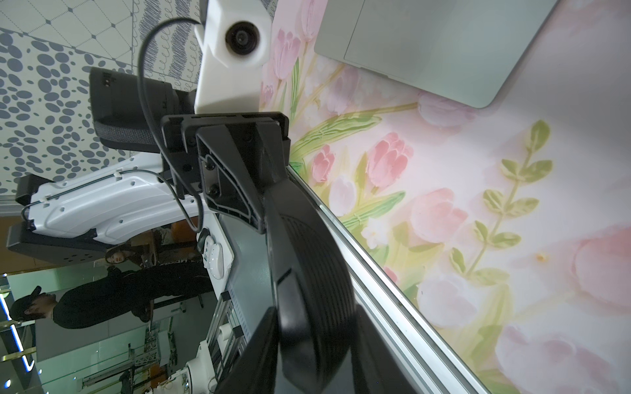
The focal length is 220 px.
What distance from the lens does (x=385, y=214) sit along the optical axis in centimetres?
31.9

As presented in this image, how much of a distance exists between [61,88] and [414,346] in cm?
75.5

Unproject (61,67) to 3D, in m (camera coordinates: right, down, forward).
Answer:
(-0.480, -0.224, 0.421)

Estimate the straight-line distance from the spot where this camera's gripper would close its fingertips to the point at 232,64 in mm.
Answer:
145

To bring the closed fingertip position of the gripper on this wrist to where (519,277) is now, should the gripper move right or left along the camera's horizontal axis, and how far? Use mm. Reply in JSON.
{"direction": "right", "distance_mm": 201}

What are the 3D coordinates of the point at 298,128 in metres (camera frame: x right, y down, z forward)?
(-0.029, -0.125, 0.464)

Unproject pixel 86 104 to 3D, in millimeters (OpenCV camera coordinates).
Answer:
(-483, -175, 470)

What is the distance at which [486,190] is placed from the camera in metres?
0.23

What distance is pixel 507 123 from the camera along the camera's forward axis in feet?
0.71

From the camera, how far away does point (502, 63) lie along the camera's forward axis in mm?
213

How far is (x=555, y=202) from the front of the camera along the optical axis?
19.5 centimetres

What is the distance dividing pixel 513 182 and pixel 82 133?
0.77m

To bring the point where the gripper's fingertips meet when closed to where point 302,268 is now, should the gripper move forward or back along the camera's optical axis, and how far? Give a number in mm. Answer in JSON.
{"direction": "back", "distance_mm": 18}

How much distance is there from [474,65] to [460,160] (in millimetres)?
92

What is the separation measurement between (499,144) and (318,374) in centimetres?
26.0

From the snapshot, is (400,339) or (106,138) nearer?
(106,138)

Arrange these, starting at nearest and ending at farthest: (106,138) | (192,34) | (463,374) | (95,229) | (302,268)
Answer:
(302,268) → (106,138) → (463,374) → (95,229) → (192,34)

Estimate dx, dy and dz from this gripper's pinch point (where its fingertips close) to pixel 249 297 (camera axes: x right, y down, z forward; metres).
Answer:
(-0.186, 0.235, 0.550)

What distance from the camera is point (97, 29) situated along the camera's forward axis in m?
0.42

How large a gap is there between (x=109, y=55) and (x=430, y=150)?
622 millimetres

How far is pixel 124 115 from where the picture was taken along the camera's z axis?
0.19 meters

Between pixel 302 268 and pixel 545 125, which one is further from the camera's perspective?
pixel 545 125

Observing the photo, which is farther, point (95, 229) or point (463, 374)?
point (95, 229)

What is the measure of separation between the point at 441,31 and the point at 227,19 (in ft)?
0.81

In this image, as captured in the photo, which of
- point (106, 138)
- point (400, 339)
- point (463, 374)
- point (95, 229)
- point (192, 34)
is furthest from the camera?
point (192, 34)

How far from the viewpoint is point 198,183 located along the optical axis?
19.4 centimetres

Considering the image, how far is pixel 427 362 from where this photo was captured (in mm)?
280
